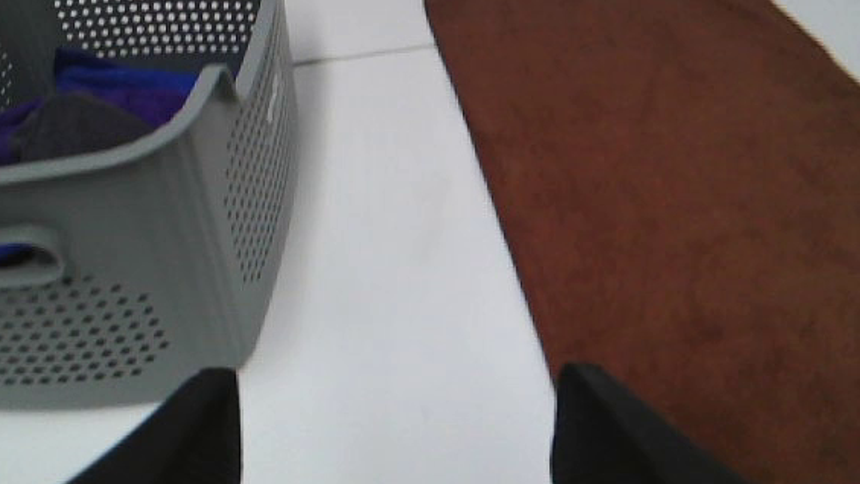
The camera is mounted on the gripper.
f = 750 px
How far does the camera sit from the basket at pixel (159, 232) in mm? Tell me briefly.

From the lens, the basket is about 362 millimeters away.

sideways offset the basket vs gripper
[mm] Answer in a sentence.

The left-right offset of the basket with respect to the end effector is 110 millimeters to the left.

